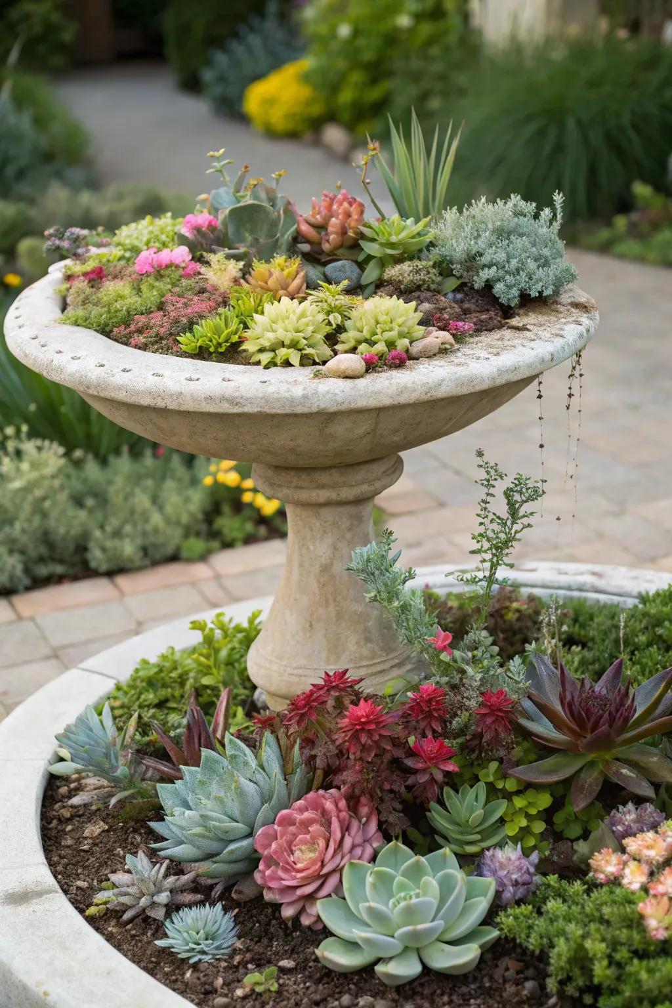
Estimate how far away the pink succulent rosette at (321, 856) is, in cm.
228.9
